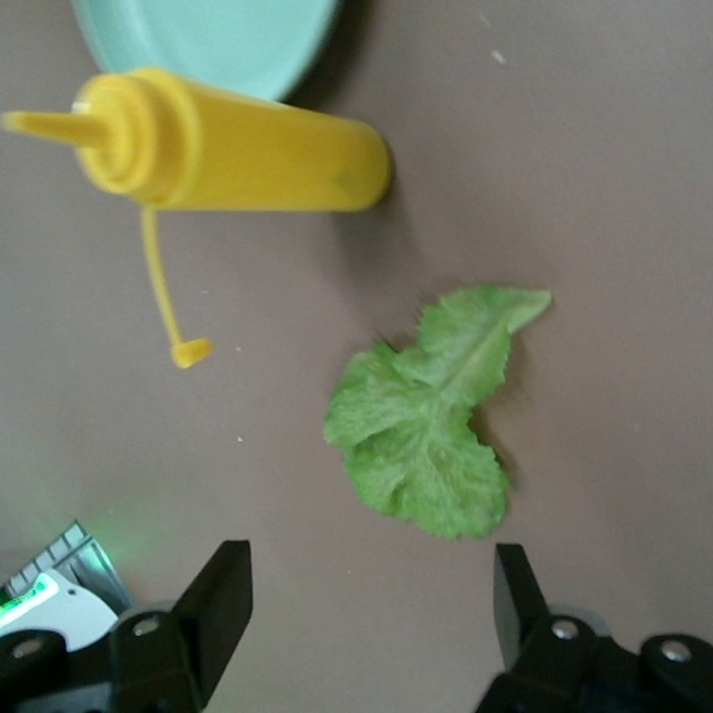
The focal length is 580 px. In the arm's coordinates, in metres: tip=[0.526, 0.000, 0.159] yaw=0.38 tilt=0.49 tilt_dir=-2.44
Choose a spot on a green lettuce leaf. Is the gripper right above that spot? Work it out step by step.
Green lettuce leaf: at (418, 467)
Where the gripper would land: (527, 398)
Error right in the image ≈ -0.060 m
Error up in the image ≈ -0.048 m
Image right, in the arm's axes = (cos(yaw), sin(yaw)) = (cos(0.38), sin(0.38)) = (0.929, 0.371)
Image up, in the arm's axes = (-sin(yaw), cos(yaw)) = (-0.371, 0.929)
Move = error right × image right + error up × image up = -0.060 × (0.929, 0.371) + (-0.048) × (-0.371, 0.929) = (-0.038, -0.067) m
Goal = tip + move = (0.526, 0.000) + (-0.038, -0.067) = (0.488, -0.067) m
Length of the move = √((-0.038)² + (-0.067)²) = 0.077 m
Lined up (within 0.02 m)? 0.077 ≥ 0.02, so no
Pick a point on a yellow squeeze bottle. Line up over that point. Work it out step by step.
Yellow squeeze bottle: at (164, 140)
Where the gripper would land: (527, 398)
Error right in the image ≈ -0.085 m
Error up in the image ≈ 0.121 m
Image right, in the arm's axes = (cos(yaw), sin(yaw)) = (cos(0.38), sin(0.38)) = (0.929, 0.371)
Image up, in the arm's axes = (-sin(yaw), cos(yaw)) = (-0.371, 0.929)
Move = error right × image right + error up × image up = -0.085 × (0.929, 0.371) + 0.121 × (-0.371, 0.929) = (-0.124, 0.081) m
Goal = tip + move = (0.526, 0.000) + (-0.124, 0.081) = (0.402, 0.081) m
Length of the move = √((-0.124)² + 0.081²) = 0.148 m
Already lined up (within 0.02 m)? 0.148 ≥ 0.02, so no
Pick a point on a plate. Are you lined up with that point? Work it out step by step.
Plate: at (256, 48)
Where the gripper would land: (527, 398)
Error right in the image ≈ -0.162 m
Error up in the image ≈ 0.185 m
Image right, in the arm's axes = (cos(yaw), sin(yaw)) = (cos(0.38), sin(0.38)) = (0.929, 0.371)
Image up, in the arm's axes = (-sin(yaw), cos(yaw)) = (-0.371, 0.929)
Move = error right × image right + error up × image up = -0.162 × (0.929, 0.371) + 0.185 × (-0.371, 0.929) = (-0.219, 0.112) m
Goal = tip + move = (0.526, 0.000) + (-0.219, 0.112) = (0.307, 0.112) m
Length of the move = √((-0.219)² + 0.112²) = 0.246 m
Lined up (within 0.02 m)? 0.246 ≥ 0.02, so no
